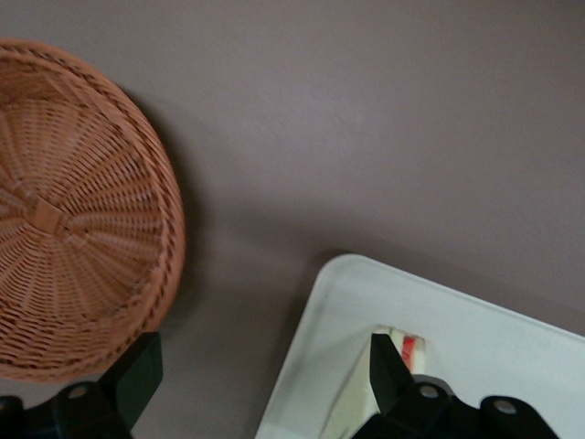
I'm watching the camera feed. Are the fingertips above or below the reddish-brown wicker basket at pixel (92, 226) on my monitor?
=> The fingertips appear below the reddish-brown wicker basket at pixel (92, 226) in the image.
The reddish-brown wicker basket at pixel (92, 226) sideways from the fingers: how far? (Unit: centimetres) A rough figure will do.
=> The arm's lateral step to align the jaws with the reddish-brown wicker basket is 18 cm left.
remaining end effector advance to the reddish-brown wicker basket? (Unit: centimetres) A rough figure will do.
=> Only counting the approach direction, the reddish-brown wicker basket is forward of the fingertip plane by 18 cm.
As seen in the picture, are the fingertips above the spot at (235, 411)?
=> Yes.
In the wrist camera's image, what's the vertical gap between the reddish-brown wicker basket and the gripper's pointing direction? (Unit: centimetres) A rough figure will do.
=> In tool coordinates, the vertical delta from the gripper's pointing axis to the reddish-brown wicker basket is 2 cm up.
